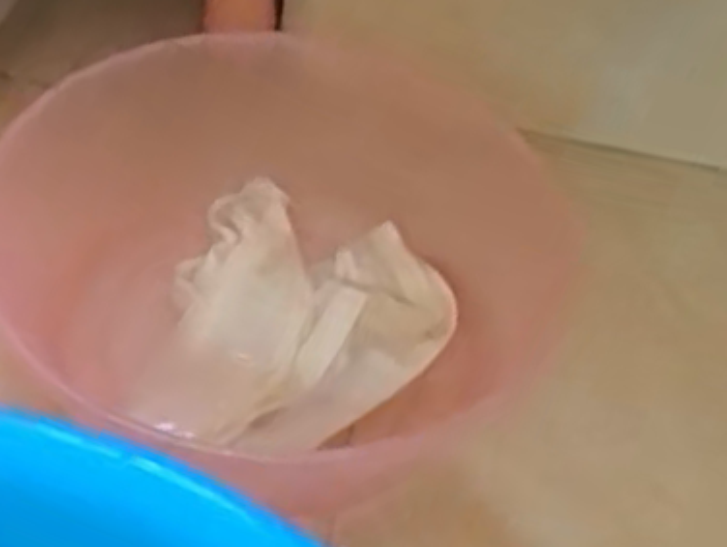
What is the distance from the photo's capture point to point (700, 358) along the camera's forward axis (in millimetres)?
696

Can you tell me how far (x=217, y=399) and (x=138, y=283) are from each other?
10.1 cm

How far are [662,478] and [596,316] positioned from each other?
0.11 metres

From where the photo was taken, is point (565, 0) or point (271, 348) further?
point (565, 0)

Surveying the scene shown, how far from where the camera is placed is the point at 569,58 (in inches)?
31.39

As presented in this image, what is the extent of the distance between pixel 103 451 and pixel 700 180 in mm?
532

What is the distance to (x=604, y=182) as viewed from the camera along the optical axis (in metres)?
0.81

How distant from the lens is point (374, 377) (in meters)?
0.62

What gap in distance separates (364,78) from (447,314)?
15.7 cm

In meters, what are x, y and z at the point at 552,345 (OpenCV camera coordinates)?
(0.106, 0.040, 0.688)

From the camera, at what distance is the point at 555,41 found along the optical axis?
78.8cm

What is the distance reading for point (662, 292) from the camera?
721mm

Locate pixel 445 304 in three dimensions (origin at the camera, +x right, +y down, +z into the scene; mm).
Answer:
(44, 17, 653)

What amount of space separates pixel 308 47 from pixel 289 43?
1.2 cm

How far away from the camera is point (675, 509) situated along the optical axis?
0.64 metres

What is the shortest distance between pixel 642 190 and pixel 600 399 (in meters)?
0.20

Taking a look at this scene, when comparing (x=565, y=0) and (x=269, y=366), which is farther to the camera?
(x=565, y=0)

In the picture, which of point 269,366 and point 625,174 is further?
point 625,174

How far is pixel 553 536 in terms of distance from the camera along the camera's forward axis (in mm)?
607

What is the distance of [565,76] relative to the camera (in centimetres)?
80.4

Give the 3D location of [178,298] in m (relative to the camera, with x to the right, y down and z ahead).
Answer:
(-0.100, 0.014, 0.643)
